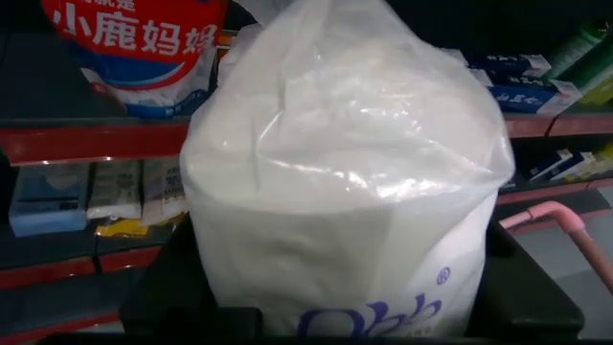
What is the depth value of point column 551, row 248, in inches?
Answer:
Its depth is about 62.8 inches.
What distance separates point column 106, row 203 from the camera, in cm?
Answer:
Close to 66.6 centimeters.
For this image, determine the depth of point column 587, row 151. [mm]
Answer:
It's roughly 1092 millimeters from the lens.
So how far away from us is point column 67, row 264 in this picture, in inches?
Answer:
25.5 inches or so.
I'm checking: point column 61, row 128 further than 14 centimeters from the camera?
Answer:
Yes
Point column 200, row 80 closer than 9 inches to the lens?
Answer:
No
